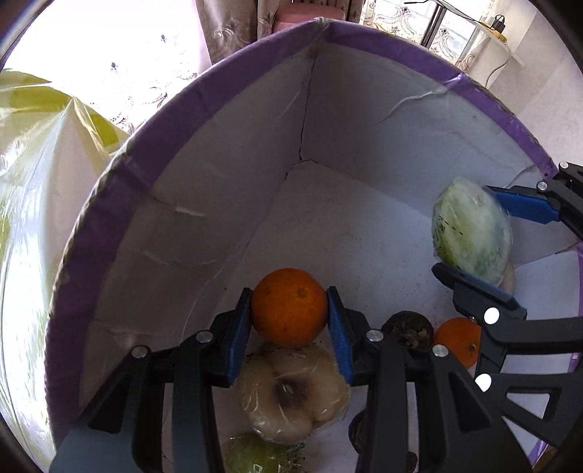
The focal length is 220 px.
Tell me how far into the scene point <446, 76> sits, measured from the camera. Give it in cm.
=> 6.0 centimetres
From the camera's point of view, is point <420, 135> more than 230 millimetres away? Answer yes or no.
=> No
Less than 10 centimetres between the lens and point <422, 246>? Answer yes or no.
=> No
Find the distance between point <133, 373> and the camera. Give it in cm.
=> 4.9 centimetres
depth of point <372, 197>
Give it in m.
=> 0.151 metres
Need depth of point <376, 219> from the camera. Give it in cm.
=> 14.7 centimetres
